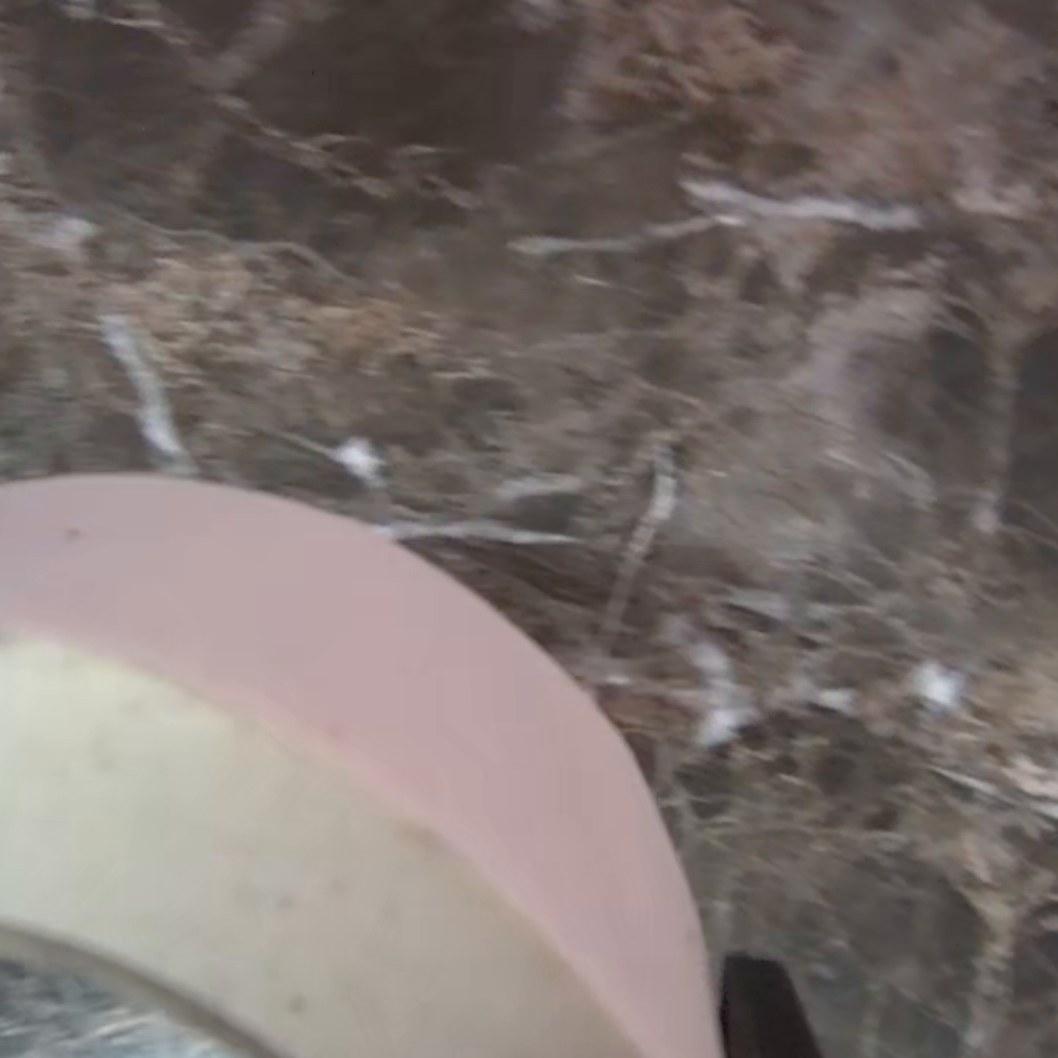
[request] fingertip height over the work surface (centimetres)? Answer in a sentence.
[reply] I'd estimate 10.3 cm.
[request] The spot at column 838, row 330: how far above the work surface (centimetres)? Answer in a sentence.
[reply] Its height is 0.0 cm.
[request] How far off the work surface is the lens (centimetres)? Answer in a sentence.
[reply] The camera is at 20.0 cm.
